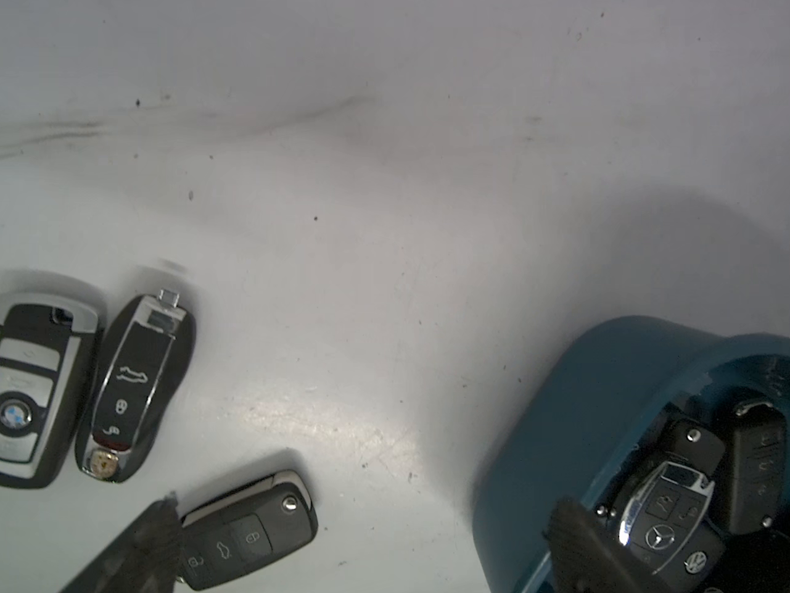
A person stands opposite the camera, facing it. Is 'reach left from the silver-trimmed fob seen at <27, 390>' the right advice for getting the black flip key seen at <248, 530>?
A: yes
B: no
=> A
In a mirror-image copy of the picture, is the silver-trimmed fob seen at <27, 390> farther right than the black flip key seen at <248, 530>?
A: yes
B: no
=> A
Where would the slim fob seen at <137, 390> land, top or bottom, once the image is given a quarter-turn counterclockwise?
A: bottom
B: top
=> A
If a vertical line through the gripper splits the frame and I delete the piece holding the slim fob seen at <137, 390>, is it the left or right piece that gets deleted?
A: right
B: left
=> B
